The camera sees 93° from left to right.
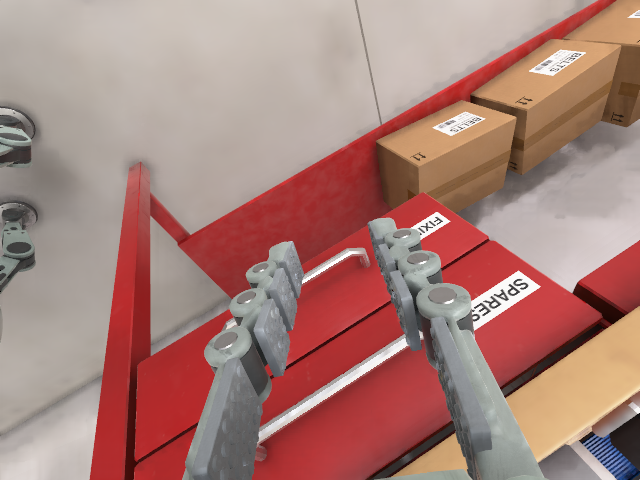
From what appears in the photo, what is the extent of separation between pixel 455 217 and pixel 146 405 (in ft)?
1.510

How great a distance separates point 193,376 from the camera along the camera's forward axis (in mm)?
380

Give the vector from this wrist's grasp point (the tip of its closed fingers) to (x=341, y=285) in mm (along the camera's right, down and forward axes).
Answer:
(20, 47, 248)

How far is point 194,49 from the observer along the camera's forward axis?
89.2cm

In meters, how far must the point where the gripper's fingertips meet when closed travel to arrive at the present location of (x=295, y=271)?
0.022

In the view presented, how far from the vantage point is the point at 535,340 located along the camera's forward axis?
0.283 metres

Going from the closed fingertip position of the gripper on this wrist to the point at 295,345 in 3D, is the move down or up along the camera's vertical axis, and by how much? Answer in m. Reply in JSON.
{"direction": "down", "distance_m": 0.112}

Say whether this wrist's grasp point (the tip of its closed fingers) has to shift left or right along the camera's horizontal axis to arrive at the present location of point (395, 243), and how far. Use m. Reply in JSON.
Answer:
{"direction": "right", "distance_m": 0.024}

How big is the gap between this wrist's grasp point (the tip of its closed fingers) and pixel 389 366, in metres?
0.209

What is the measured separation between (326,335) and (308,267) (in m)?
0.111

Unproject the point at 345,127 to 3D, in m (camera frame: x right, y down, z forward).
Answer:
(0.103, -0.456, 1.234)

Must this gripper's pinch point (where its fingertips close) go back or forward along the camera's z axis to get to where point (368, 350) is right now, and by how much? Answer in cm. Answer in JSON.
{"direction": "forward", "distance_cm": 17.9}

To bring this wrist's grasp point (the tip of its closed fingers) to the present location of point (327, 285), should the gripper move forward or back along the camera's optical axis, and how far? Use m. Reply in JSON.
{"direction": "forward", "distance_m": 0.255}

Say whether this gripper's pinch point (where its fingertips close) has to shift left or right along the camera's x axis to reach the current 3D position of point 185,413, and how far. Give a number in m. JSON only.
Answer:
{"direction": "left", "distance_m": 0.162}

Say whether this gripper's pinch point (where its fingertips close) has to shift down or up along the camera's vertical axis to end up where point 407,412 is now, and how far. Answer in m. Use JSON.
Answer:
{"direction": "down", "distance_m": 0.145}

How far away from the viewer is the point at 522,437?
0.057 meters

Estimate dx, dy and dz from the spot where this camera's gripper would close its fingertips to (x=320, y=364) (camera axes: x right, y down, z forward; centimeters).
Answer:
(-0.7, 12.5, 18.7)

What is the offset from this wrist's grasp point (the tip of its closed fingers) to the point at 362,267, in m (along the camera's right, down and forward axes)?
(0.049, 0.024, 0.256)

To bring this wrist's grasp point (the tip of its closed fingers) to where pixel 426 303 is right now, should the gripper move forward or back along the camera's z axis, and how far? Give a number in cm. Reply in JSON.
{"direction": "back", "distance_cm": 6.2}
